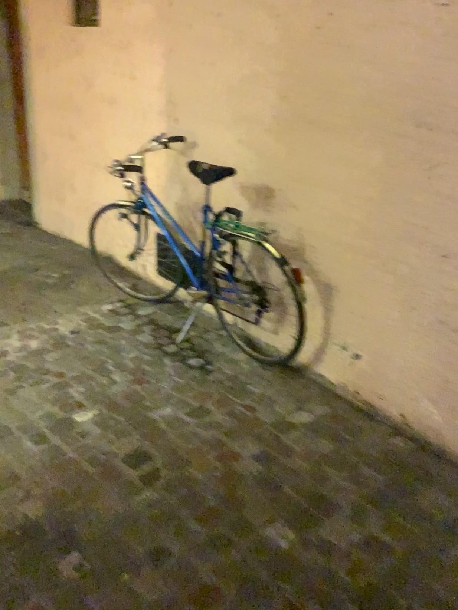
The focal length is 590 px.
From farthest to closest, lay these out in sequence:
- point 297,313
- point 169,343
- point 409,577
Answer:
point 169,343, point 297,313, point 409,577

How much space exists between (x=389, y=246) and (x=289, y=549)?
45.5 inches

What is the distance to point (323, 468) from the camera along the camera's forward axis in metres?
2.11

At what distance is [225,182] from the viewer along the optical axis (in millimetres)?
2995

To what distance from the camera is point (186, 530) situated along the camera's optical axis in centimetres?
179

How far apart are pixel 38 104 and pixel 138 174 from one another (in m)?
2.20

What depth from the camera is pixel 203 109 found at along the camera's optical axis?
3166 mm

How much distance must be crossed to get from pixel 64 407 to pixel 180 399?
48cm

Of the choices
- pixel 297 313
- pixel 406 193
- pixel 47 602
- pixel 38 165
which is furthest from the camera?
pixel 38 165

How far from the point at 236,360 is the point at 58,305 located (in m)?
1.29

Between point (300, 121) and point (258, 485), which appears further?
point (300, 121)

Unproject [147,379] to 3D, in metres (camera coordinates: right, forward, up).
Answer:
(-0.37, 2.71, -0.34)

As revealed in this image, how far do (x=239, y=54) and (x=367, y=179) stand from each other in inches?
40.3

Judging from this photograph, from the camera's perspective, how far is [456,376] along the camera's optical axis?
210 cm

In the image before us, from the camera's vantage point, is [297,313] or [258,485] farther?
[297,313]

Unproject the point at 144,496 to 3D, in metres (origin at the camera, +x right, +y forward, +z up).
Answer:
(-0.27, 1.93, -0.62)

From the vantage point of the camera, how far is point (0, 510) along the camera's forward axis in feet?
6.09

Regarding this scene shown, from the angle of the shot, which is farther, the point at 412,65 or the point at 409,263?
the point at 409,263

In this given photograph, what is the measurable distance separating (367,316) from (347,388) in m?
0.37

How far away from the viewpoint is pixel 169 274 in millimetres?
3883

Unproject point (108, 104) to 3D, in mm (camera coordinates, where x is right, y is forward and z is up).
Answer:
(-840, 4089, 1399)

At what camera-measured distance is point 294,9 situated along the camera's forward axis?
2.44m

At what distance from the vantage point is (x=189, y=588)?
1.58 metres
